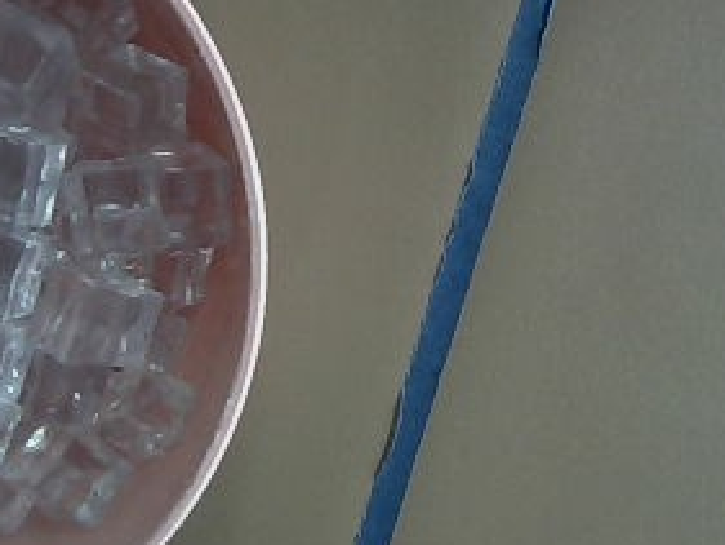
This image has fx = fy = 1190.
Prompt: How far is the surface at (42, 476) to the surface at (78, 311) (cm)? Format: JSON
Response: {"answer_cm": 4.7}

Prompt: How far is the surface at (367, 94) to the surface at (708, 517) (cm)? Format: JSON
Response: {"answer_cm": 16.4}

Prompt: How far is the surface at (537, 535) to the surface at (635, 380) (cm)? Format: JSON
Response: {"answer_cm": 5.6}

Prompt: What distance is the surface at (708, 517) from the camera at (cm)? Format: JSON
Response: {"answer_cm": 36.1}

